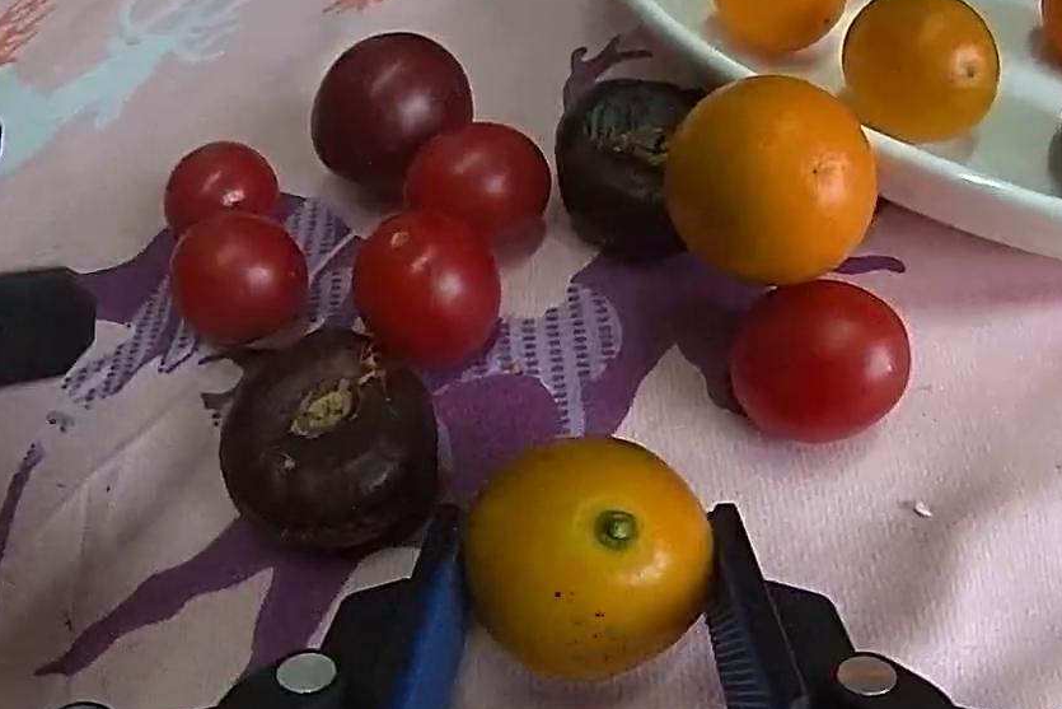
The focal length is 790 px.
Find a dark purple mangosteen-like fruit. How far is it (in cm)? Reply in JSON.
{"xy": [328, 439], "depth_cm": 12.7}
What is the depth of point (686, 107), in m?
0.167
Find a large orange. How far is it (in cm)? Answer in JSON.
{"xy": [771, 178], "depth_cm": 11.6}
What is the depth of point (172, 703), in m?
0.116
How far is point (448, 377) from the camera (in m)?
0.155
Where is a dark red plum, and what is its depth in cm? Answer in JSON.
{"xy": [392, 108], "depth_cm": 16.5}
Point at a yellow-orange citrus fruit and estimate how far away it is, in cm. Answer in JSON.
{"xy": [589, 558], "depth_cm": 9.9}
